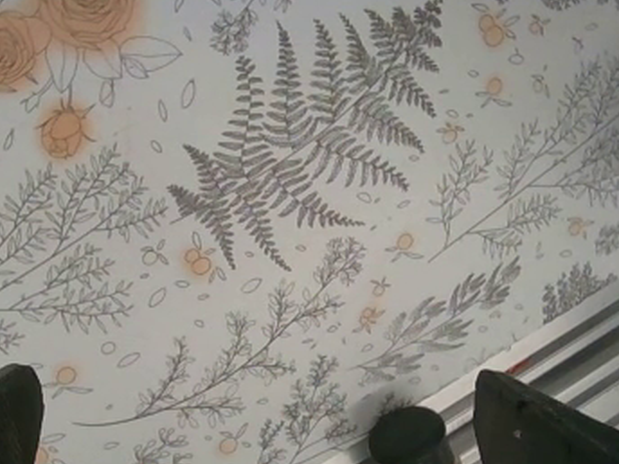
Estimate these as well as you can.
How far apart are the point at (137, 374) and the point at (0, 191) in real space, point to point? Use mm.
Approx. 103 millimetres
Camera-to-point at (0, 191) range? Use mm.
Approx. 284 millimetres
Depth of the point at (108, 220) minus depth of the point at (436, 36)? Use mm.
Approx. -48 millimetres
